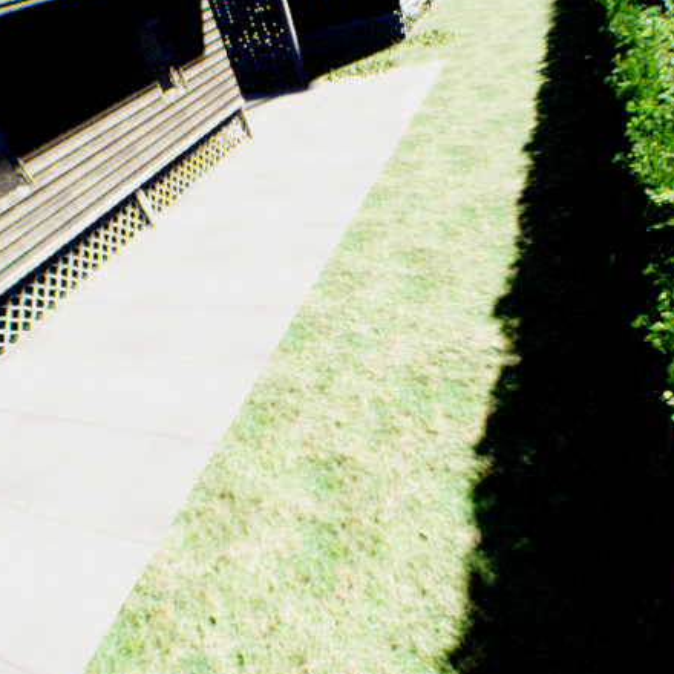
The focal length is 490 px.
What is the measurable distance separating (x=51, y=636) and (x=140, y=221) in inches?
335

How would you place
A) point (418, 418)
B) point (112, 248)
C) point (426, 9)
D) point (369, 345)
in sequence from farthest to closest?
point (426, 9)
point (112, 248)
point (369, 345)
point (418, 418)

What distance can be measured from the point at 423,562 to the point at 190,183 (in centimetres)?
1096

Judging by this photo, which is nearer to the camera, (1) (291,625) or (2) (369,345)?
(1) (291,625)

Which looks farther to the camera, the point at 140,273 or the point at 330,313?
the point at 140,273

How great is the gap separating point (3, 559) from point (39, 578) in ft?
2.04

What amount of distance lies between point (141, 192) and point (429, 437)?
8.86 m

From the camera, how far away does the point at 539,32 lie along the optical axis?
51.3ft

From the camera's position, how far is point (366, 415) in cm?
563

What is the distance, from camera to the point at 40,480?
20.4 feet

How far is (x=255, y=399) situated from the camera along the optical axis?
631 centimetres

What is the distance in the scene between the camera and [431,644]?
380cm

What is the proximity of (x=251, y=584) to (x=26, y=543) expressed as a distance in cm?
282

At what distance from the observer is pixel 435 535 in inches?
173

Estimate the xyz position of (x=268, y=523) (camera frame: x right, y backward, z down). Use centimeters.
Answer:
(-67, -494, 185)

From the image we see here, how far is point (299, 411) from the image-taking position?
5.96m

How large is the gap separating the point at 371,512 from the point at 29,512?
4071 mm

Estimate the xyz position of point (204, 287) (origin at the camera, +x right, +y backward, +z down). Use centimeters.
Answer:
(-233, -874, -89)

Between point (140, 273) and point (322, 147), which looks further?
point (322, 147)

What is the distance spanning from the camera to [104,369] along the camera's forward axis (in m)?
7.62

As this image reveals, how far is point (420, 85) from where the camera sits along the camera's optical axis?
14.5 metres

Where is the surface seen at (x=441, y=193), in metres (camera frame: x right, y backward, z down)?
(1.99, -9.15, -2.71)

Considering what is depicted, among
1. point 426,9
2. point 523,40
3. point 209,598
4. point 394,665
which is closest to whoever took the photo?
point 394,665
